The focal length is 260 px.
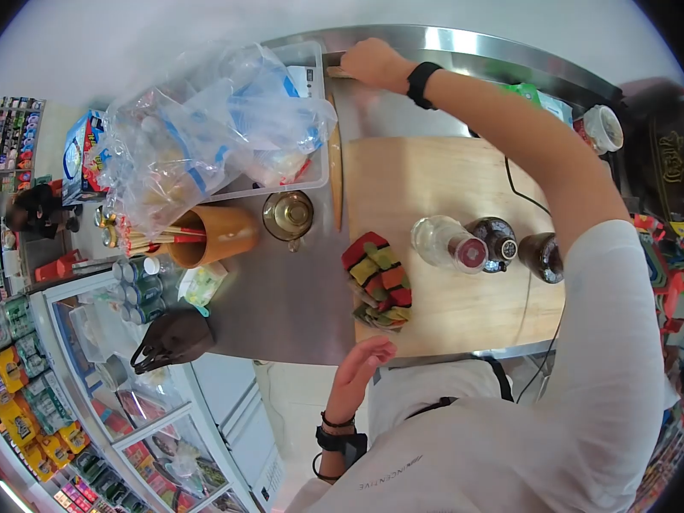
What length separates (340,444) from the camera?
1.095 feet

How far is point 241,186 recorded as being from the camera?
623mm

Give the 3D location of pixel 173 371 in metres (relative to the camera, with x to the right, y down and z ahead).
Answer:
(-0.755, 0.512, 0.921)

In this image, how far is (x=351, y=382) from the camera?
32.7 cm

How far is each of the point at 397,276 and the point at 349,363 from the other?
0.24 metres

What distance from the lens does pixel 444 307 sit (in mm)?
549

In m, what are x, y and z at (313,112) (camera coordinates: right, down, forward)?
(-0.051, -0.273, 0.442)

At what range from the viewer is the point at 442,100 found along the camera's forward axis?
0.24 m

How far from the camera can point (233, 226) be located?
515 millimetres

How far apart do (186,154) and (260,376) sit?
1.66m

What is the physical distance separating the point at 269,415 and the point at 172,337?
58.60 inches

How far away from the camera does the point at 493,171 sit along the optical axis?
0.50 metres

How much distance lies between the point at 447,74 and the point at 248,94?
1.230ft

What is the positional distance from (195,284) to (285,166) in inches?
14.70

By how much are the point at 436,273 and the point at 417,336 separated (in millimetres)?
162

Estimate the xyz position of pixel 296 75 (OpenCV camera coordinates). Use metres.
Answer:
(-0.090, -0.379, 0.447)

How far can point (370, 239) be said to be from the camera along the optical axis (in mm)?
535

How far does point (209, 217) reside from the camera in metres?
0.45
